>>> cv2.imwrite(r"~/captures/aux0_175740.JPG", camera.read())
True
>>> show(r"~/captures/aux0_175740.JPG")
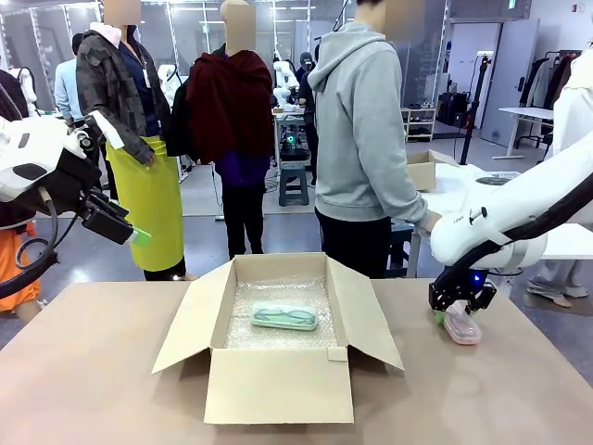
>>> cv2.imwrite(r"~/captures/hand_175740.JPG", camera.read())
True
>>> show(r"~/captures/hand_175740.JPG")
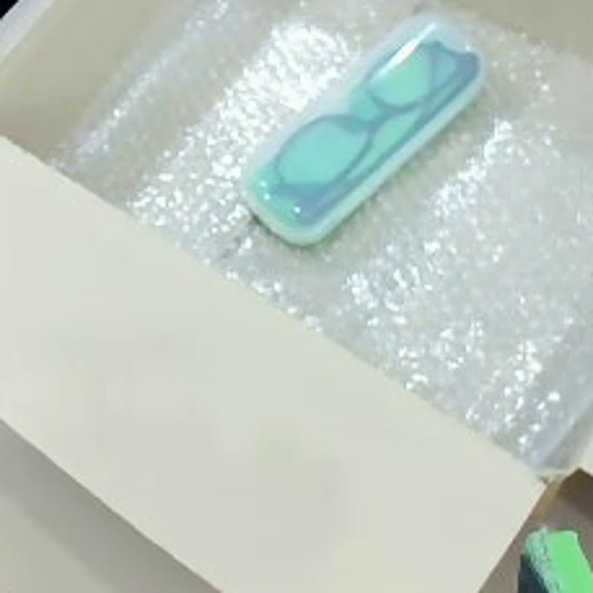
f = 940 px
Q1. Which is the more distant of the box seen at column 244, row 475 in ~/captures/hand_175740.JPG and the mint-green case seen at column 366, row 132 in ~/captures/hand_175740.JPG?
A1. mint-green case

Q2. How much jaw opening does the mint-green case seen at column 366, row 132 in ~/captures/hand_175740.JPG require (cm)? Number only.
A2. 5.7

